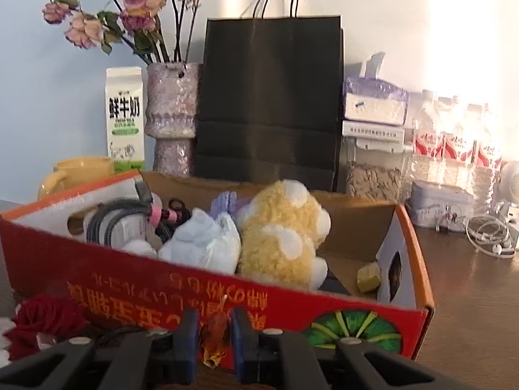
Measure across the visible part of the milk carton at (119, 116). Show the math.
Real size ≈ 7.4 cm
Edge pixels: (105, 117), (144, 116)
Size in pixels = sqrt((144 - 105)^2 + (117 - 116)^2) = 39 px
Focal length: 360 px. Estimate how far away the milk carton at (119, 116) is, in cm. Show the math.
Depth = focal length * real size / size in pixels = 360 * 7.4 / 39 = 68.3 cm
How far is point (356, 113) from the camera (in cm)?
51.2
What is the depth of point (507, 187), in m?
0.501
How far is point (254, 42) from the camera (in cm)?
57.7
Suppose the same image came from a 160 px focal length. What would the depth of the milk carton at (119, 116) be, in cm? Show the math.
Depth = focal length * real size / size in pixels = 160 * 7.4 / 39 = 30.4 cm
